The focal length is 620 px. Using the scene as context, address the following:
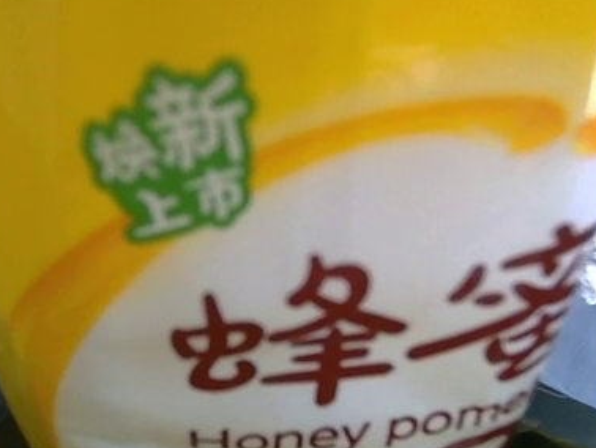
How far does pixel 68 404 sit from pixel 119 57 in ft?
0.117

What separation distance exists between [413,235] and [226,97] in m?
0.020

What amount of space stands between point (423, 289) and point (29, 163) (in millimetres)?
36

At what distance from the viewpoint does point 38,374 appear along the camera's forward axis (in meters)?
0.060

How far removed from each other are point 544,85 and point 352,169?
0.017 m

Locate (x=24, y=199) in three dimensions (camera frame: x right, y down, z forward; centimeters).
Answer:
(-2.4, -0.2, 5.2)

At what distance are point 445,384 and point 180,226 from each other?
0.031m

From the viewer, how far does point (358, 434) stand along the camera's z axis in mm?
64

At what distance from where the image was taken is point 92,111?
1.91 inches

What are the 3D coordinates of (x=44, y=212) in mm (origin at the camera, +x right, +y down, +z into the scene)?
(-22, -1, 52)

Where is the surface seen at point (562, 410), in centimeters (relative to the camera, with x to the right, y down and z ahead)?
(3.5, 2.5, 8.4)

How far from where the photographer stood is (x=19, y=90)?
48 mm

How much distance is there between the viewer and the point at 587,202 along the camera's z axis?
0.057m

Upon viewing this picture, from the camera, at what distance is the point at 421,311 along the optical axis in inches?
2.28

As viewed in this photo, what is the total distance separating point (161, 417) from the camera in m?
0.061

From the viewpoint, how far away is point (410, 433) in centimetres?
6.5

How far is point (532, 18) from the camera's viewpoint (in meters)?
0.049
